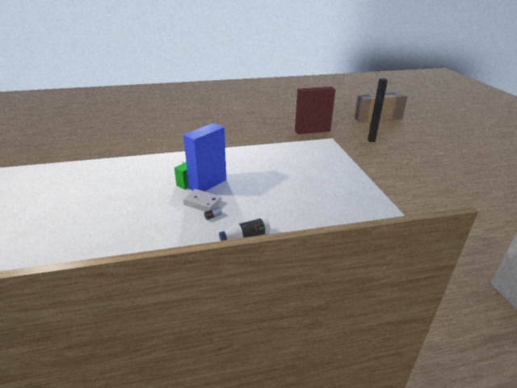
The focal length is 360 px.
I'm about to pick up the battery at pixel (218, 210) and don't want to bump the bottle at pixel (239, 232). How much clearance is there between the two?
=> 95 mm
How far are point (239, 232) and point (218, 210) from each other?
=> 142 mm
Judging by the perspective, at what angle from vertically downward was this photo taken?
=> 57 deg
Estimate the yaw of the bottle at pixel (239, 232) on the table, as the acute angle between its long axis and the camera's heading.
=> 65 deg
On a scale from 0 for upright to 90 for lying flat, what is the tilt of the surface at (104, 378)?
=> 0 deg
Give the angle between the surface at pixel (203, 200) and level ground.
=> 1 deg
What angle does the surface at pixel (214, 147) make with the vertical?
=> 0 deg
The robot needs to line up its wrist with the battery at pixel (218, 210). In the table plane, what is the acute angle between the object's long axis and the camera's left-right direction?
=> 35 deg
